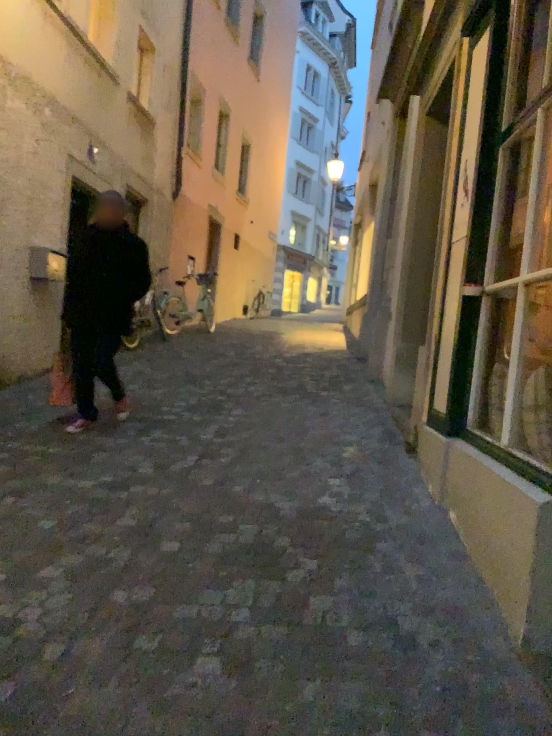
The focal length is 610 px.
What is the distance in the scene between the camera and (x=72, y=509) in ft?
10.0

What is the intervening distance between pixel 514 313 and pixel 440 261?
0.84 metres

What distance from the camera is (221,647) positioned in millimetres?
2049

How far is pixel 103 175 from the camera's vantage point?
4230 mm

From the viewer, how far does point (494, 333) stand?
10.2ft

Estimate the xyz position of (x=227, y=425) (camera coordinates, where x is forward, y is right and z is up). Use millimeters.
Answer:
(4664, -363, -497)

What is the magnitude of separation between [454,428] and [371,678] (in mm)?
1583

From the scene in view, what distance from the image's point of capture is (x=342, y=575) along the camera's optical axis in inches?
100

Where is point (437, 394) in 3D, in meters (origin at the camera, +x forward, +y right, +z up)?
(3.41, 0.90, -0.19)

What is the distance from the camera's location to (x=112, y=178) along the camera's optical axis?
4324 millimetres

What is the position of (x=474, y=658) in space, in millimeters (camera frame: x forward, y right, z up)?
(2057, 667, -998)

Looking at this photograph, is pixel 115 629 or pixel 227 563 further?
pixel 227 563

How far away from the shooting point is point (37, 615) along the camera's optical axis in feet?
7.14

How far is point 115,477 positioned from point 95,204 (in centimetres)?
187

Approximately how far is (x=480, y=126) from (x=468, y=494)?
1.97 metres

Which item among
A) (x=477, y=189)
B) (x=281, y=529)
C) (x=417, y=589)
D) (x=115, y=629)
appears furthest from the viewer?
(x=477, y=189)

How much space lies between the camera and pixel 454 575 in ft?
8.54

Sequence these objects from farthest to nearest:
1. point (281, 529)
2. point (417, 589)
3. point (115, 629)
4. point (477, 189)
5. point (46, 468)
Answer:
point (46, 468)
point (477, 189)
point (281, 529)
point (417, 589)
point (115, 629)

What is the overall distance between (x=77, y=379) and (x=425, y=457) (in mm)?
2416

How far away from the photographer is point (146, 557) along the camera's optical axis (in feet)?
8.65

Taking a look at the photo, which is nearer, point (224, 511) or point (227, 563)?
point (227, 563)

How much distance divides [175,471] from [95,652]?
1.72 m

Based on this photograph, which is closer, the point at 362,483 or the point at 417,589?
the point at 417,589
